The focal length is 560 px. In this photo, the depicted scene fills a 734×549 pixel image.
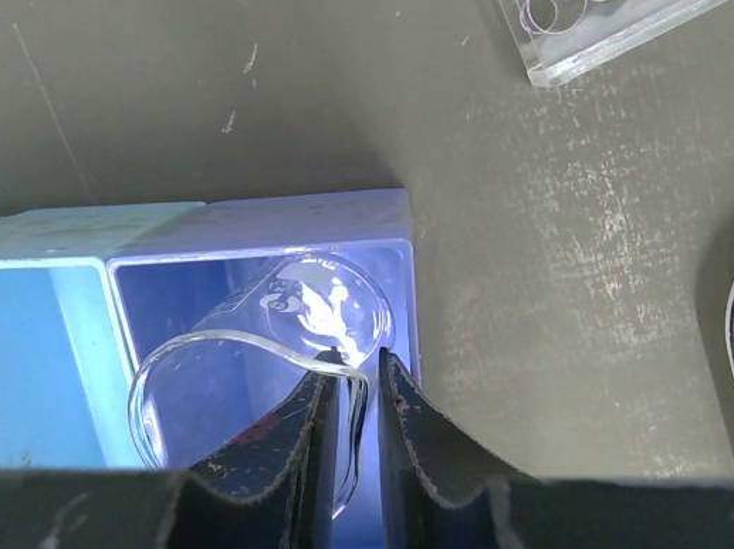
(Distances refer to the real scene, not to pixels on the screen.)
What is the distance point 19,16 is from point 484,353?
203 mm

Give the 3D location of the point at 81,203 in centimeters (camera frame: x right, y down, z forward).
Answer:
(-10.8, -2.7, 21.1)

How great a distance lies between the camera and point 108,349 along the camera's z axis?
0.747 feet

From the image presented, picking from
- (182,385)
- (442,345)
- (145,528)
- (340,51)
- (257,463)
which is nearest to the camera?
(145,528)

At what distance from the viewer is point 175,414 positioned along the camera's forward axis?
0.510 feet

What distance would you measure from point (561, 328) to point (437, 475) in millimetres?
147

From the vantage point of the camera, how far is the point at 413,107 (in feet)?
0.607

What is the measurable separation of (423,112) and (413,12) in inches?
1.21

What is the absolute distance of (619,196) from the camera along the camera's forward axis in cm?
18.6

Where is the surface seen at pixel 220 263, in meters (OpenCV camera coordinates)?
(-0.053, -0.004, 0.202)

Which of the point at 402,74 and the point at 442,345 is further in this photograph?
the point at 442,345

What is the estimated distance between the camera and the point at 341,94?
0.186 meters

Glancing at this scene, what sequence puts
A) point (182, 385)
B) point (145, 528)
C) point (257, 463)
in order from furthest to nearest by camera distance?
point (182, 385), point (257, 463), point (145, 528)

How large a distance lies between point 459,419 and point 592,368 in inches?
2.18

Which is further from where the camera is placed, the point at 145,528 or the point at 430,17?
the point at 430,17

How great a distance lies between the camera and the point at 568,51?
17.4cm

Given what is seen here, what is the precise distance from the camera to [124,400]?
23.7 cm

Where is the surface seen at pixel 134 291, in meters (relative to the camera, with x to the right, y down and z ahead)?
(-0.060, 0.004, 0.142)

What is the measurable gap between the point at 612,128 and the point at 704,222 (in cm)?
4.6

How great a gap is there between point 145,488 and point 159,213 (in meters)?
0.167

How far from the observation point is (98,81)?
19.5 cm

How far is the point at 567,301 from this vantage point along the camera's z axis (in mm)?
201

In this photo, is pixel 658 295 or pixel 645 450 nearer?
pixel 658 295
